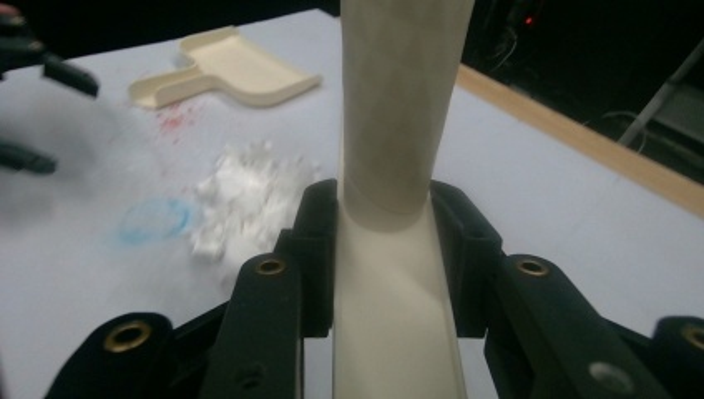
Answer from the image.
- Would you say the spot at x=520, y=59 or the spot at x=273, y=343 is farther from the camera?
= spot at x=520, y=59
- Give me the depth of the spot at x=449, y=200. In inches, please. Number only.
= 3.7
- Tell me which of the spot at x=233, y=225 and the spot at x=234, y=125 sits nearer to the lens.
= spot at x=233, y=225
